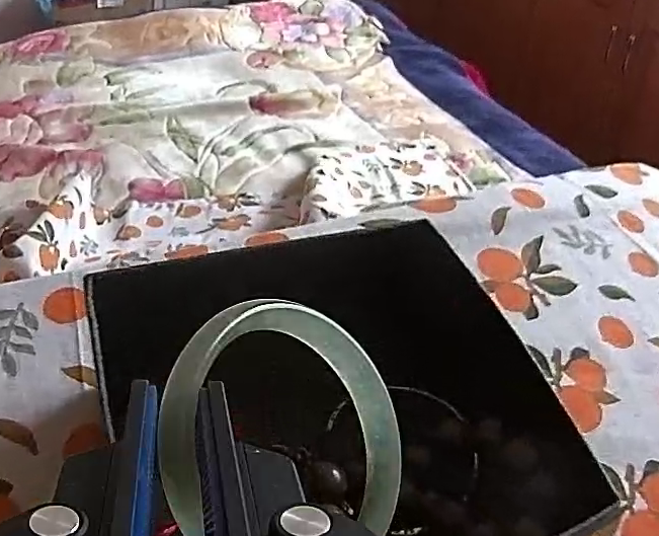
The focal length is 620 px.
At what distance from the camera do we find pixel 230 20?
1.226 m

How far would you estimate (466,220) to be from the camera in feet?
1.084

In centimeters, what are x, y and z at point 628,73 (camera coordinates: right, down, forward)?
(73.6, -43.9, 131.8)

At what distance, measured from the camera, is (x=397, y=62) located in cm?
120.2

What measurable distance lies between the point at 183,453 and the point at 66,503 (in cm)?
4.3

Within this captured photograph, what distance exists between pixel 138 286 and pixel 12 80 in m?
1.015

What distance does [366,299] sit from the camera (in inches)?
9.20

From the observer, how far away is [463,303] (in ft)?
0.708

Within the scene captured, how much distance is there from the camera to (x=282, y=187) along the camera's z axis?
815 mm

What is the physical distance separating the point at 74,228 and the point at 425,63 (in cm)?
83.1

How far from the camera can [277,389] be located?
226 mm

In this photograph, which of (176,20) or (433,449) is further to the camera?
(176,20)

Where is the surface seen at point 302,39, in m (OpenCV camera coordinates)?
(-0.043, -0.470, 1.233)

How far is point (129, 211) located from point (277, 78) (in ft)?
1.551

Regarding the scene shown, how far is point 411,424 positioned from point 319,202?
1.563ft

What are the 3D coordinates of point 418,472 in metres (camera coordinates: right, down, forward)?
(0.030, 0.064, 0.189)

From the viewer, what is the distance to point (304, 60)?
1166mm

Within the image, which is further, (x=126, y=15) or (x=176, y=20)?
(x=126, y=15)

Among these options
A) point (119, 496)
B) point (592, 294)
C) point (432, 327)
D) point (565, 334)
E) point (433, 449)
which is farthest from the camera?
point (592, 294)

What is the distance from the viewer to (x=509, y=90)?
1.690m

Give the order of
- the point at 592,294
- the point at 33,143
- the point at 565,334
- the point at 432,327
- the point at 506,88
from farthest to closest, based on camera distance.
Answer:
the point at 506,88, the point at 33,143, the point at 592,294, the point at 565,334, the point at 432,327

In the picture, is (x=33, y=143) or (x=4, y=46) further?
(x=4, y=46)

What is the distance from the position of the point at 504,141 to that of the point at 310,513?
998 mm
